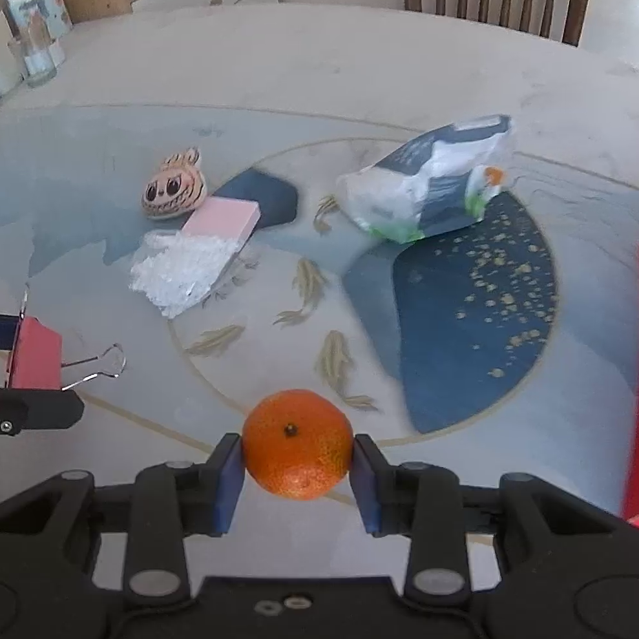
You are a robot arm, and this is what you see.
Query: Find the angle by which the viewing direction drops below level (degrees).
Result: ~55 degrees
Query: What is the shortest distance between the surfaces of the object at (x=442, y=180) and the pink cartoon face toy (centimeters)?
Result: ~8.9 cm
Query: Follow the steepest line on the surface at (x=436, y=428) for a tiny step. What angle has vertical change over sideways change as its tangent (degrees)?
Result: ~0 degrees
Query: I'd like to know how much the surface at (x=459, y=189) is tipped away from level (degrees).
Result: ~87 degrees
